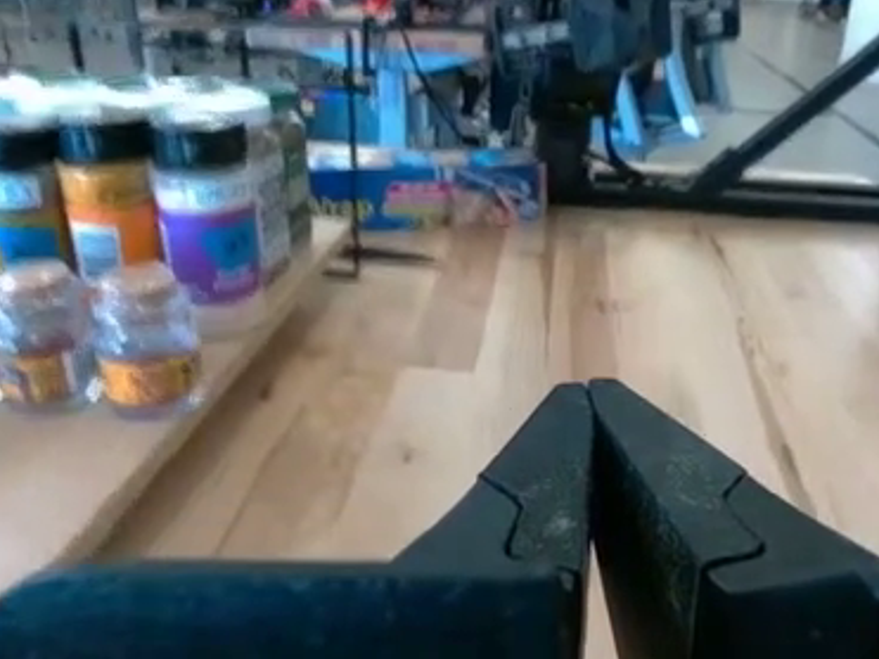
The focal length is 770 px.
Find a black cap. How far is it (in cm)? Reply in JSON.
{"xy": [200, 141], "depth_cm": 35.6}
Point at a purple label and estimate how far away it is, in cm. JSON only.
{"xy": [212, 240], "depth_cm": 37.4}
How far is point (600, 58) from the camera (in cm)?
54.7
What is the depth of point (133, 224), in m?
0.378
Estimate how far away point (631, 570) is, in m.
0.083
